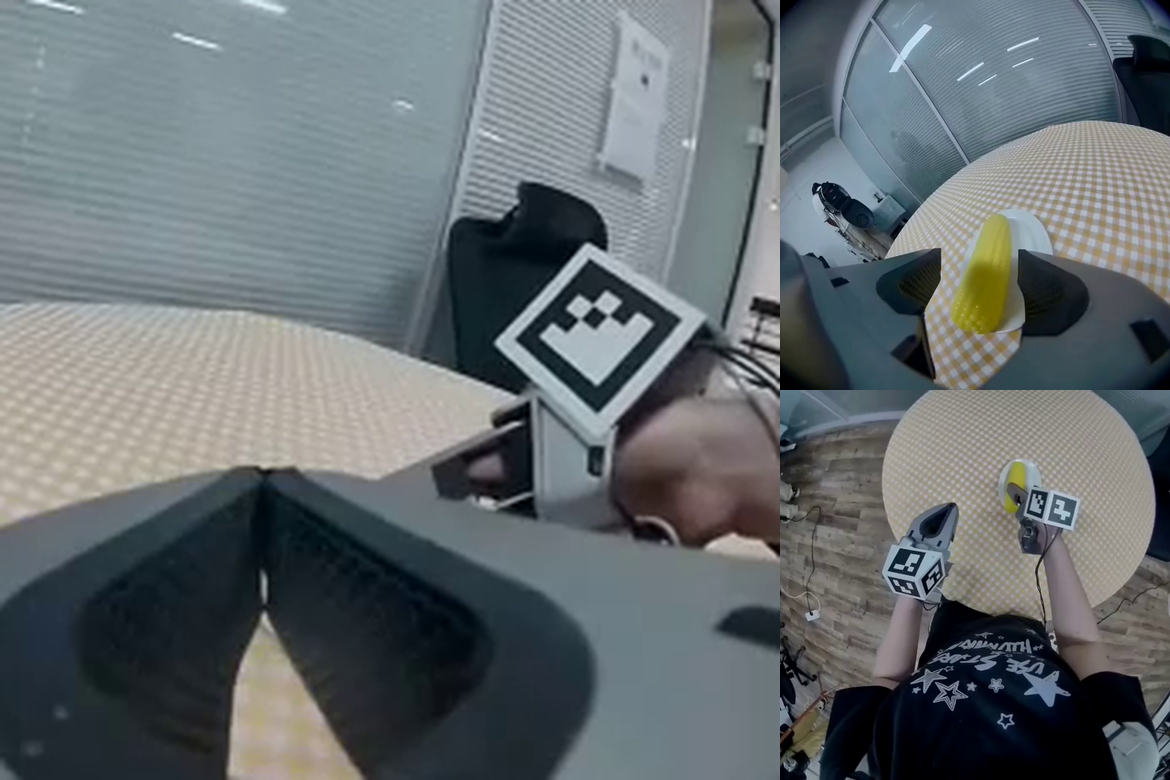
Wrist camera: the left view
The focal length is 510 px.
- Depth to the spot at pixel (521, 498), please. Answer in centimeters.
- 23.5cm
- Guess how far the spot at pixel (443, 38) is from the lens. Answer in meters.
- 0.948m
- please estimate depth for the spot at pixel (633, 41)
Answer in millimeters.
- 1301mm
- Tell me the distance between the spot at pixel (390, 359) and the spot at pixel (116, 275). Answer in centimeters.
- 49.4cm
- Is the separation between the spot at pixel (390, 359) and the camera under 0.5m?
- no
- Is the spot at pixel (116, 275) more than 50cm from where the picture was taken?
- yes
